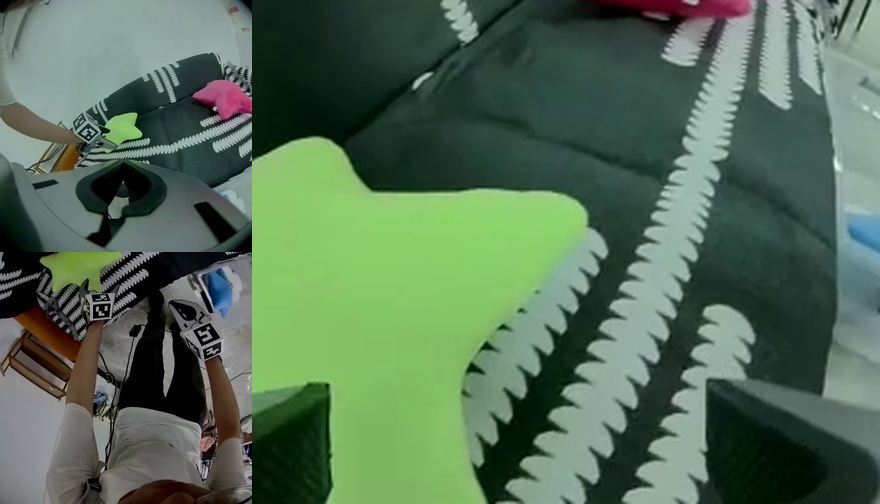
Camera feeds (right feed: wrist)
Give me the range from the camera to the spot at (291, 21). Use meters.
Approx. 0.278 m
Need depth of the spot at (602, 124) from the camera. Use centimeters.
Approx. 35.5 cm
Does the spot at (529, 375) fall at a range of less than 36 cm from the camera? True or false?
True
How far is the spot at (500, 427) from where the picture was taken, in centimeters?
Approx. 20.9 cm
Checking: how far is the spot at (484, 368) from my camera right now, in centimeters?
Approx. 22.7 cm
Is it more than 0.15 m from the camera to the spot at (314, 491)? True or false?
False
